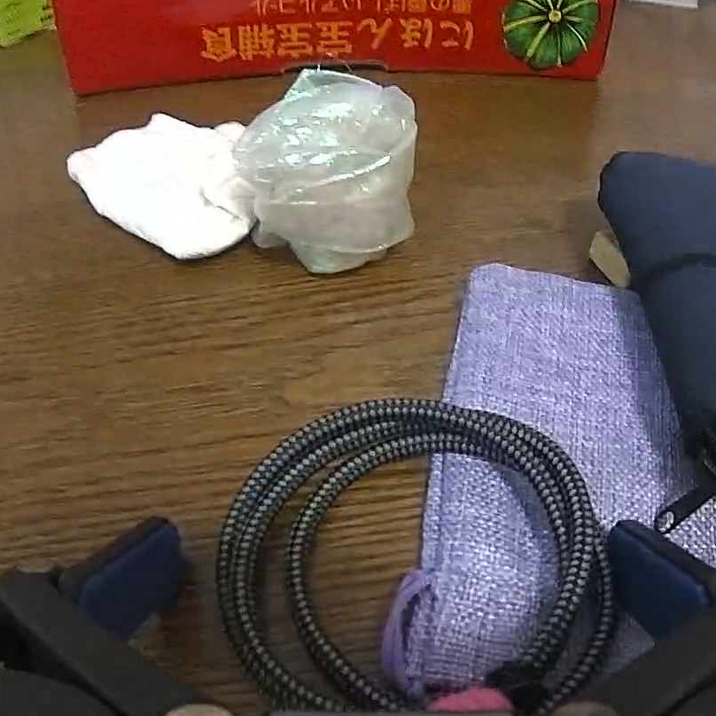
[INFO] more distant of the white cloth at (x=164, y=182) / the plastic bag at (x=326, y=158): white cloth
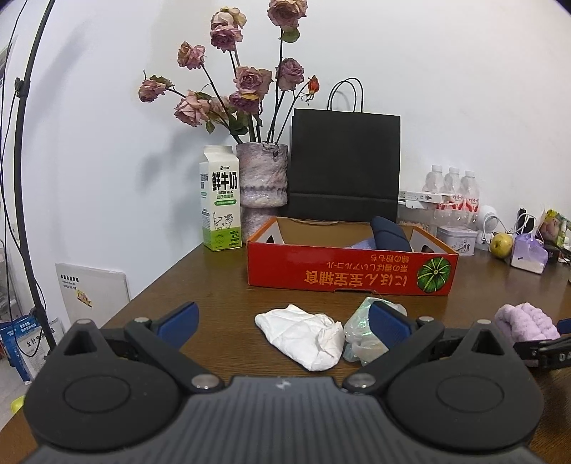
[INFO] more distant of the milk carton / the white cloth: milk carton
